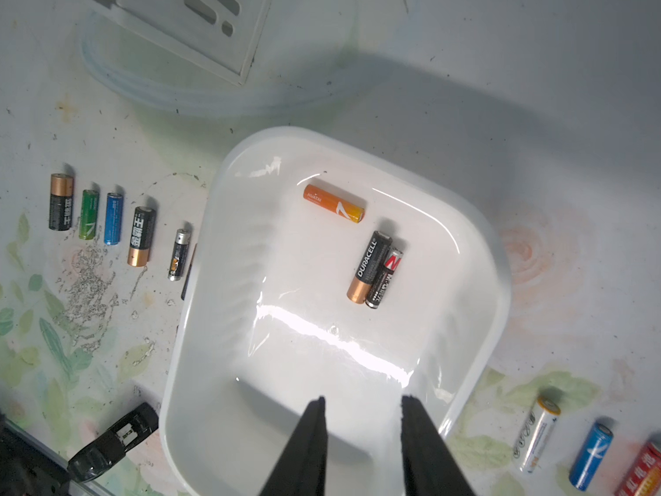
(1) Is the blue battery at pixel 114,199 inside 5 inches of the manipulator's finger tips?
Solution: no
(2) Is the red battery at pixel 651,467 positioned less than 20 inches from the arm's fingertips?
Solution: yes
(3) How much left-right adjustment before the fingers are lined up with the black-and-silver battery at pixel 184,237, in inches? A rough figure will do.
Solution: left 6 inches
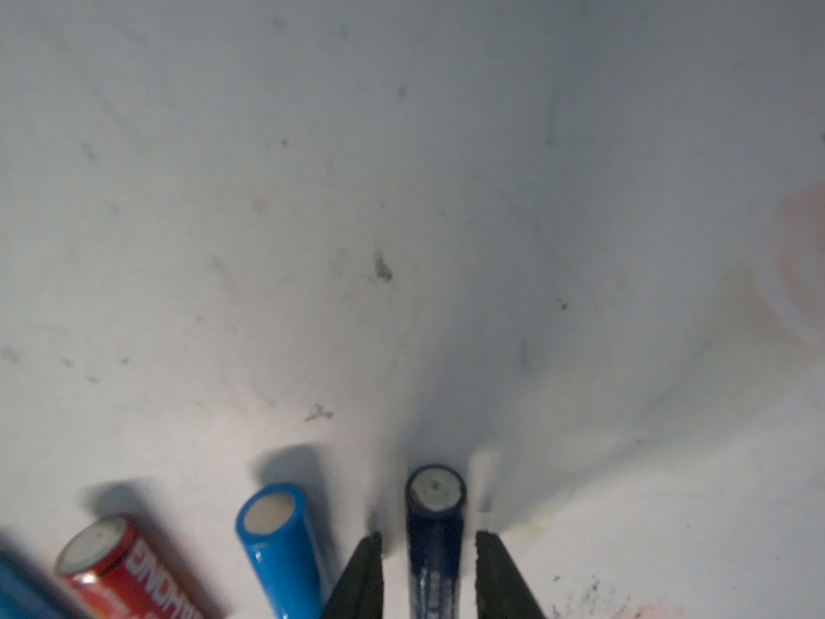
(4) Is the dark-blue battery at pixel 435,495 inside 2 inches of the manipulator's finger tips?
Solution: yes
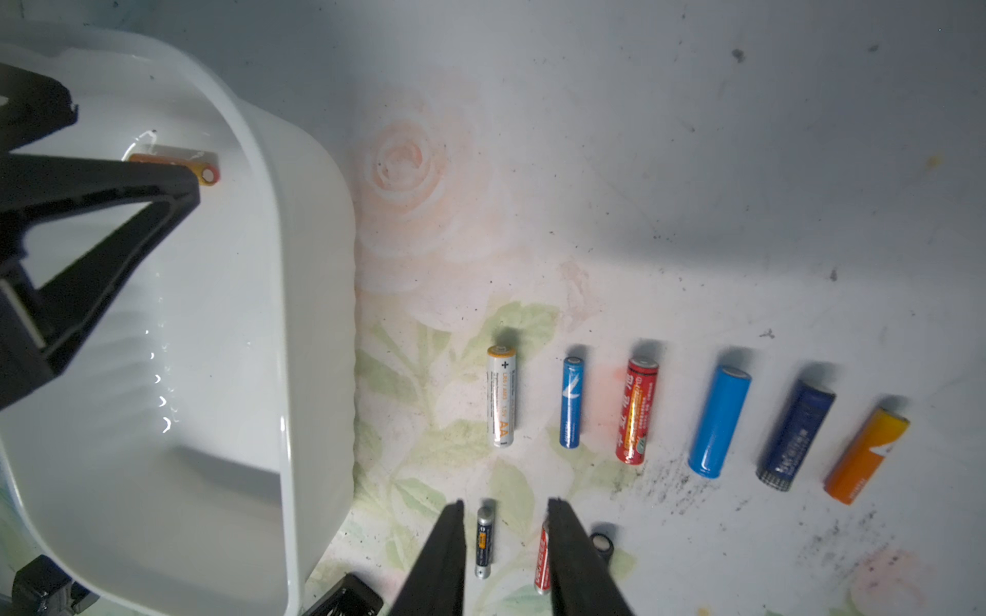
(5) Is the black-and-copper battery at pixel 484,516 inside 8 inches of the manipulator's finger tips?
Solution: yes
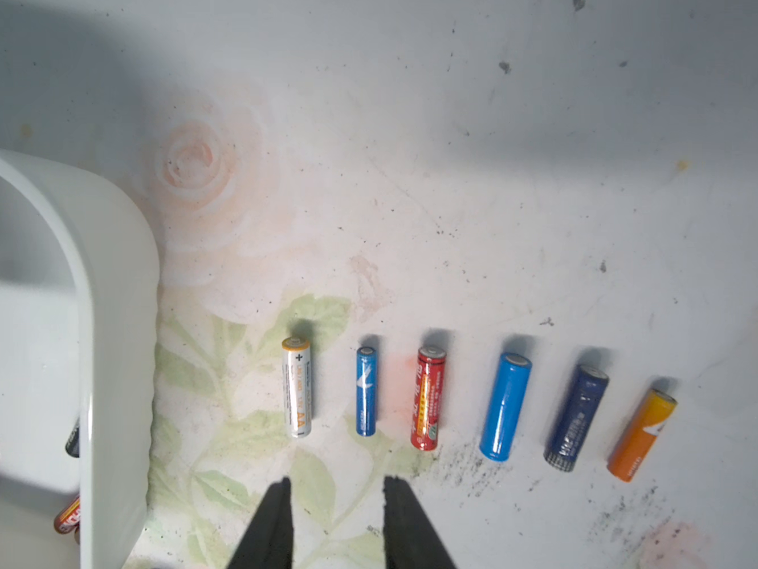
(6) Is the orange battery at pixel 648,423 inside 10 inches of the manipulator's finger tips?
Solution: yes
